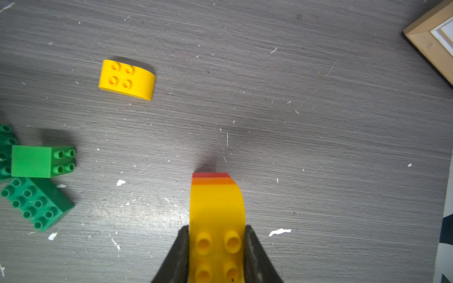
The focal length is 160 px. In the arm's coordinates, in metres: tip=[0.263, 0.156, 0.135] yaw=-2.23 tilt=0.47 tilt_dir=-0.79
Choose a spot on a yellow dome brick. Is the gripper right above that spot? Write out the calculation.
Yellow dome brick: pixel (217, 203)
Spot straight below the gripper: (220, 233)
Gap right in the picture ≈ -0.001 m
Gap up in the picture ≈ 0.017 m
Picture right, in the arm's axes = (cos(yaw), sin(yaw)) = (cos(-2.23), sin(-2.23)) = (-0.612, -0.790)
Picture up, in the arm's axes = (-sin(yaw), cos(yaw)) = (0.790, -0.612)
Move = gap right * picture right + gap up * picture up = -0.001 * (-0.612, -0.790) + 0.017 * (0.790, -0.612) = (0.014, -0.010) m
New position = tip + move = (0.263, 0.156) + (0.014, -0.010) = (0.277, 0.146) m
Distance to move = sqrt(0.014^2 + (-0.010)^2) = 0.017 m
Lined up (within 0.02 m)? 0.017 < 0.02, so yes
